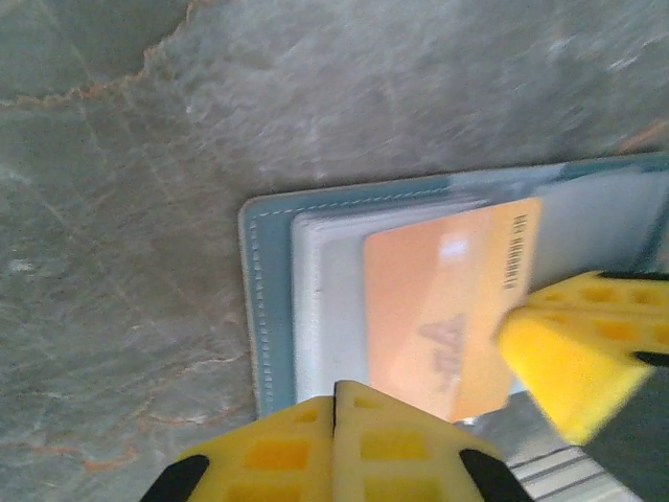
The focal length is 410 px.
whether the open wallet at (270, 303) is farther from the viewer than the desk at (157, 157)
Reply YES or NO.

YES

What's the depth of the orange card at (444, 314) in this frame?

The depth is 12.4 cm.

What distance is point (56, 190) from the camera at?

It's roughly 8.4 cm from the lens.

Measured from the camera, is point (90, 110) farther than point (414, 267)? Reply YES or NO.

NO

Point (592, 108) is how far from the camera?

Close to 12.5 cm.

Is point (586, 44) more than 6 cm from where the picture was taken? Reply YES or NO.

YES

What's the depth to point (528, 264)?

That's 12.6 cm.

